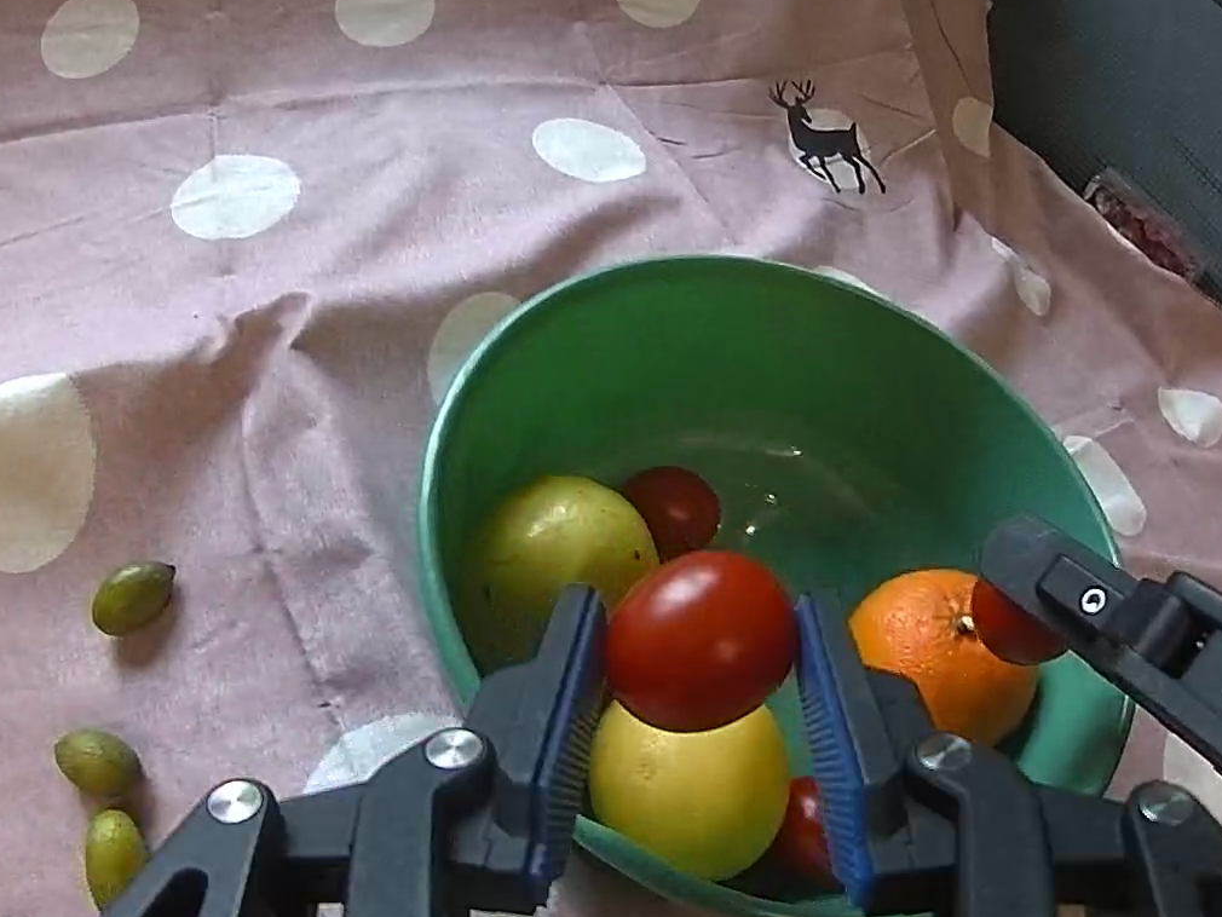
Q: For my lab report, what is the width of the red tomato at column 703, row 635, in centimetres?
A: Something like 3.1 cm.
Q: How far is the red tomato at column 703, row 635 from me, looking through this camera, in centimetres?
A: Looks like 10.7 cm.
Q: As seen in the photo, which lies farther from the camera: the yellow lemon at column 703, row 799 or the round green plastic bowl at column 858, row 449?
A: Farther: the round green plastic bowl
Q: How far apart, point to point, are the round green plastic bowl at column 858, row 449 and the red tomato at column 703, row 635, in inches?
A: My estimate is 7.1 in.
